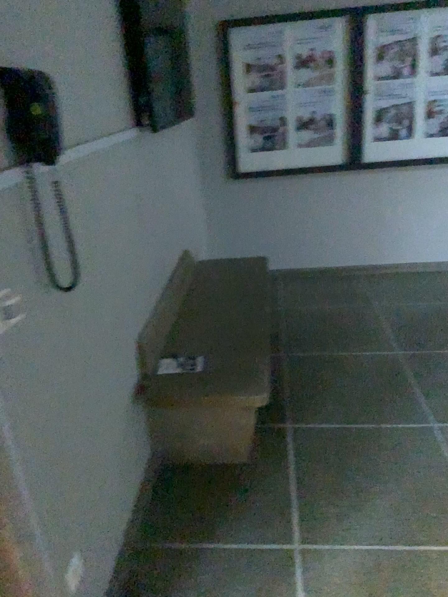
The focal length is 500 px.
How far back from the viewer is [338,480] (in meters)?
2.09

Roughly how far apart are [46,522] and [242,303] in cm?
165

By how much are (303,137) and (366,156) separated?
1.68 feet

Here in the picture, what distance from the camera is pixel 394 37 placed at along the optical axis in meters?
3.59

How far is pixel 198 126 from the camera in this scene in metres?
3.90

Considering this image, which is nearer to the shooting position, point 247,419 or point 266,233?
point 247,419

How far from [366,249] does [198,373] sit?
2.58 meters

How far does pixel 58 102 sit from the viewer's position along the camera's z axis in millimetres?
1379

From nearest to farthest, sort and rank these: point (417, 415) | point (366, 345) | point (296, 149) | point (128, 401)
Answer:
point (128, 401), point (417, 415), point (366, 345), point (296, 149)

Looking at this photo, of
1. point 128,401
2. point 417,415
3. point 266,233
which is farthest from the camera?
point 266,233

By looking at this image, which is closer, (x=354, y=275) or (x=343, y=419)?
(x=343, y=419)

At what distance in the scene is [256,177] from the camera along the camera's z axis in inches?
159

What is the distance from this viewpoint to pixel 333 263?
14.0 feet

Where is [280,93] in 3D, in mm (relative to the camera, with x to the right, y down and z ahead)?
(433, -1508, 3785)

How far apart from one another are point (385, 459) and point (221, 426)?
727mm

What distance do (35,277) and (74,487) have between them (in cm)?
64

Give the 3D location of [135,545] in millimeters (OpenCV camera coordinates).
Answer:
(-326, 946, 1859)

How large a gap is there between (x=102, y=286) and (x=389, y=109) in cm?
300

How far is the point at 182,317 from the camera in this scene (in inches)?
102

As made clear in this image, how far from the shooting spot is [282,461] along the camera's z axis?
7.26 ft

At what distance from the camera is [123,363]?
1870 millimetres

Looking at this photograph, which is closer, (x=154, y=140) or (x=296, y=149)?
(x=154, y=140)

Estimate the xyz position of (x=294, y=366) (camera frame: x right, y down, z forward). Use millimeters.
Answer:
(417, 436, 2930)
